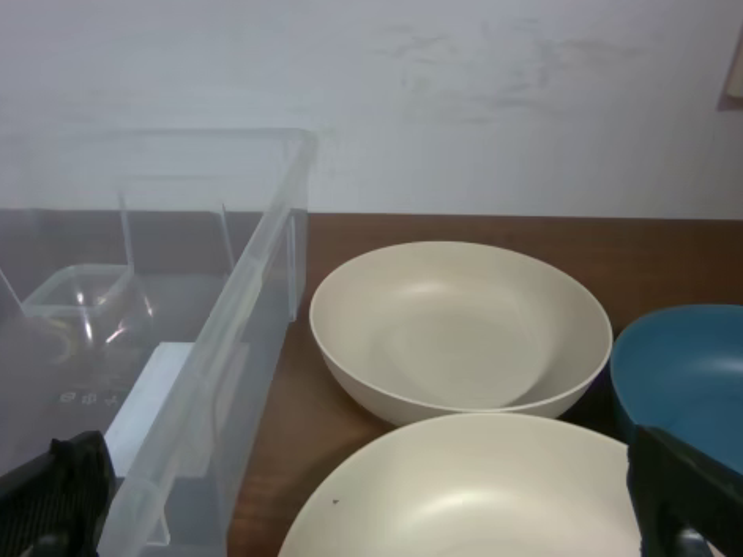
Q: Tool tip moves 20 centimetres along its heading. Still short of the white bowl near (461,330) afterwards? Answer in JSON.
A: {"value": true}
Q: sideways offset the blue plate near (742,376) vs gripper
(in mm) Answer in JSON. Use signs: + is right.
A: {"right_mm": 259}
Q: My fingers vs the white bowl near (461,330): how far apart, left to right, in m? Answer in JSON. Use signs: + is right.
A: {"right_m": 0.082}
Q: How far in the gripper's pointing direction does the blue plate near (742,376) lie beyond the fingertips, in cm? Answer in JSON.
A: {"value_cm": 21.2}
